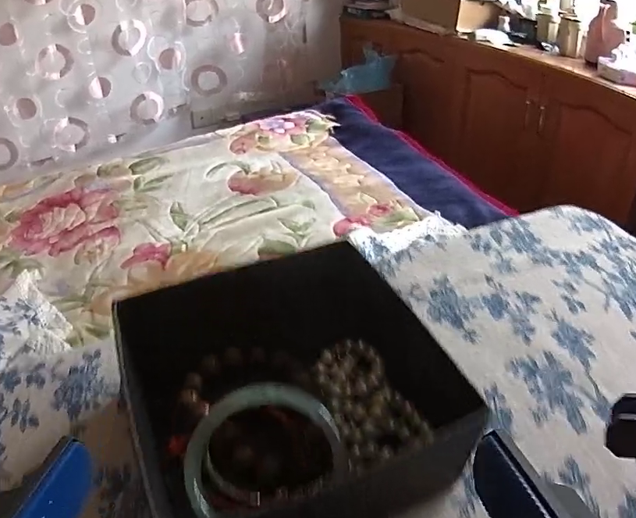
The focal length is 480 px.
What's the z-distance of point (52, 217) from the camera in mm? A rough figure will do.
997 mm

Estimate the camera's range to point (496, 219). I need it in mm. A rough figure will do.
941 mm

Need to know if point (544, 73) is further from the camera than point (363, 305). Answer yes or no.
yes

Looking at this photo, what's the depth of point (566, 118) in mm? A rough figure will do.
1253 mm

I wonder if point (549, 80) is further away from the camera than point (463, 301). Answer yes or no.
yes

